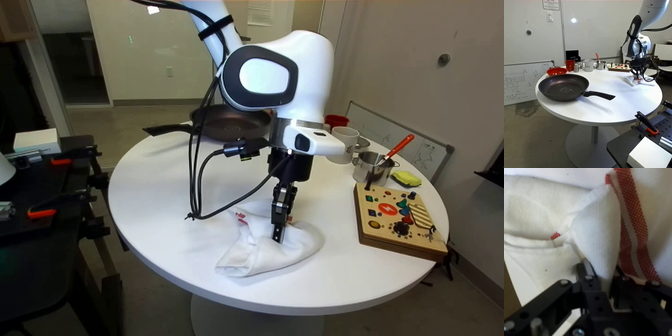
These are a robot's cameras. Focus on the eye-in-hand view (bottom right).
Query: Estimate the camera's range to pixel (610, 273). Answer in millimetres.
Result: 137 mm
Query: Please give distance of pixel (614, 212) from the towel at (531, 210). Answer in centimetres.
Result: 8.0 cm
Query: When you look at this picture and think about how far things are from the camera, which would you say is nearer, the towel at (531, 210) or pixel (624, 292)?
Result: Pixel (624, 292)
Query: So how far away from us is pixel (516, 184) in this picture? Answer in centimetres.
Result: 15.7 cm
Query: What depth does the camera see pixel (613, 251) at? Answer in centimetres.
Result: 13.5 cm
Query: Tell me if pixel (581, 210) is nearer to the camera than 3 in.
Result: No
